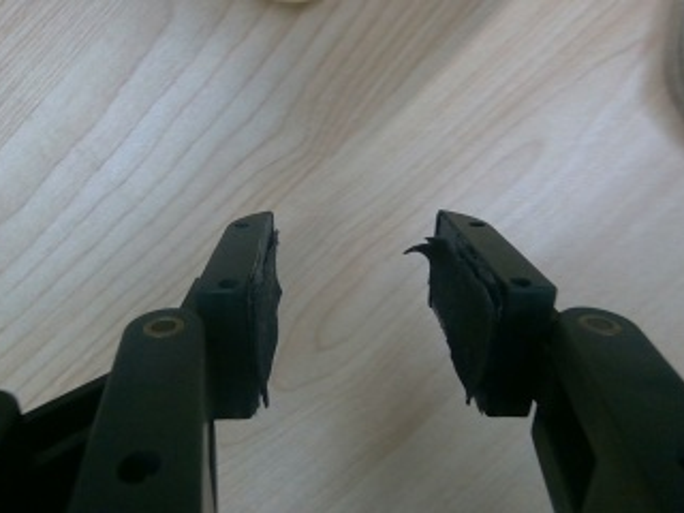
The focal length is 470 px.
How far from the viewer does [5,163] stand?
0.519ft

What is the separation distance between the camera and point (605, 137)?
0.163 m

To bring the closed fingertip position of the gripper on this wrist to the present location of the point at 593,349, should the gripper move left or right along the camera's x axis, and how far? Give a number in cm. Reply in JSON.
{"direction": "right", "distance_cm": 3.2}

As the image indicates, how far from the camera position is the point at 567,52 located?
16.1cm

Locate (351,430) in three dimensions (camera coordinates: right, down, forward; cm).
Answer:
(0.3, 6.3, 16.7)

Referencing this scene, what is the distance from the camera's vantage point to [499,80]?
16.1 centimetres

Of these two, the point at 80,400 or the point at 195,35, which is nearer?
the point at 80,400

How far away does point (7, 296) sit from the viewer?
161 mm

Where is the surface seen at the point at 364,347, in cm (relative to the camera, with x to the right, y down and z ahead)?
(0.8, 3.2, 16.6)

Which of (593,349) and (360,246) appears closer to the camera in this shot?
(593,349)

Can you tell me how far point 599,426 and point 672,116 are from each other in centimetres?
14.9

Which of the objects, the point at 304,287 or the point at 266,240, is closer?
the point at 266,240

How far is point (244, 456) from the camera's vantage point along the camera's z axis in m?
0.167

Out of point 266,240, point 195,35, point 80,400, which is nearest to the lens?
point 80,400

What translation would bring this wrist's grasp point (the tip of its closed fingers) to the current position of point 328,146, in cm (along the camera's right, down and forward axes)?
(-1.0, -4.6, 4.7)

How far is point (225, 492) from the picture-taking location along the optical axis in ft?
0.549

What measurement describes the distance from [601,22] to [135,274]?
18.3 cm

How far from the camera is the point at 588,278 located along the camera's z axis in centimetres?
16.6

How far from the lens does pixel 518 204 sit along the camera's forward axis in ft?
0.537

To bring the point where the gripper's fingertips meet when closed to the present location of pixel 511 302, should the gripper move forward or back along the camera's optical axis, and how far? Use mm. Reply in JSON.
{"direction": "back", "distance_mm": 37}

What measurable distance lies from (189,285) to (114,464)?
11.8 centimetres

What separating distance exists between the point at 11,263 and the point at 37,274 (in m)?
0.010

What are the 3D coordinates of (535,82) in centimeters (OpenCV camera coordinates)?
(6.6, -6.0, 16.1)

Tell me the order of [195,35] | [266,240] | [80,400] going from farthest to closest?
[195,35]
[266,240]
[80,400]

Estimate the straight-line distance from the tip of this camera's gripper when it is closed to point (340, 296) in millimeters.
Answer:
51

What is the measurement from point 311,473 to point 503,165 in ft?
0.424

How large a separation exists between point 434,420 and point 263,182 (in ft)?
0.342
